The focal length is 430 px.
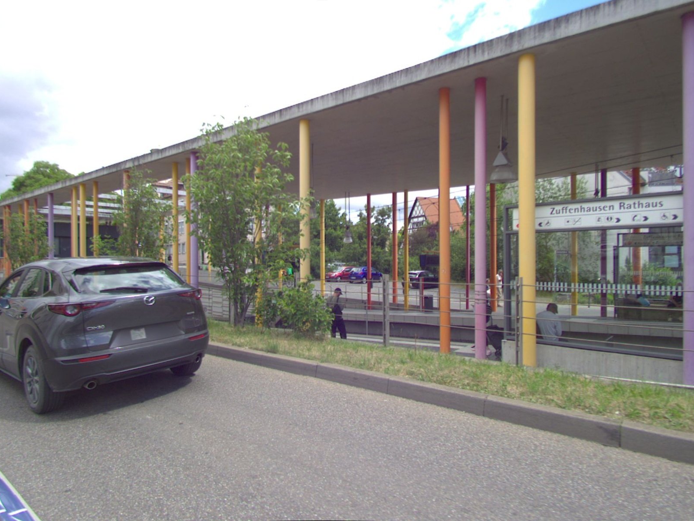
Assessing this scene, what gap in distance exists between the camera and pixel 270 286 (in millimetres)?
7263

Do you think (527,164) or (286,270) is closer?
(286,270)

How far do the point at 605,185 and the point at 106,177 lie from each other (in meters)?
23.3

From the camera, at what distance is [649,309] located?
56.3ft

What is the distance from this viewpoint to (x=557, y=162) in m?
17.0

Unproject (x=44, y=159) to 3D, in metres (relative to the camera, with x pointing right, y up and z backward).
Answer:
(-52.34, 16.83, -72.01)

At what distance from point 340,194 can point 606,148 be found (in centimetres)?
1488

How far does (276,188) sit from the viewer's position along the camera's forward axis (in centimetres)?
829

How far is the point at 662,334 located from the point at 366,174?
1241cm

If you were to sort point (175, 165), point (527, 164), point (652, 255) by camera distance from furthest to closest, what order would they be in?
1. point (652, 255)
2. point (175, 165)
3. point (527, 164)

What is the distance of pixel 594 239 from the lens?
7.84m

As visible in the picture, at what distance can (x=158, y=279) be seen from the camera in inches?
150

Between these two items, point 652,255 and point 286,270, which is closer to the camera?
point 286,270

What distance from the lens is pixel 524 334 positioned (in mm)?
7894

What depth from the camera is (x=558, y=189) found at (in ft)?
112

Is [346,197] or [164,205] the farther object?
[346,197]

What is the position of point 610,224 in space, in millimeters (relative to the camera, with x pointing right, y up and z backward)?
(4424, 591, -7529)

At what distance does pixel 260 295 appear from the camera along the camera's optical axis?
8.69m

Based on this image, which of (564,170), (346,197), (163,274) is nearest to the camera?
(163,274)

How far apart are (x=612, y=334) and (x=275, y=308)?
14249mm

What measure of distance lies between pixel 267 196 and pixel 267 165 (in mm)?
586

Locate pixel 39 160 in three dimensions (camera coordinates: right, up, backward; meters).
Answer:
(-52.22, 16.40, -70.80)

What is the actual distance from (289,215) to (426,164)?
11.4 m
